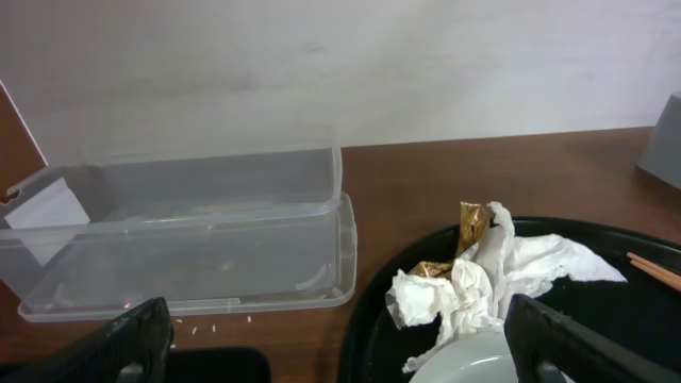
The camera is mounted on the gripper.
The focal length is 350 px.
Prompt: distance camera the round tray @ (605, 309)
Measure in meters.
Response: Maybe 0.284 meters.

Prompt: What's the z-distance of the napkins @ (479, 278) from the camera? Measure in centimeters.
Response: The depth is 27.8 centimeters.

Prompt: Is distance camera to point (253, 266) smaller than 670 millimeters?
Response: Yes.

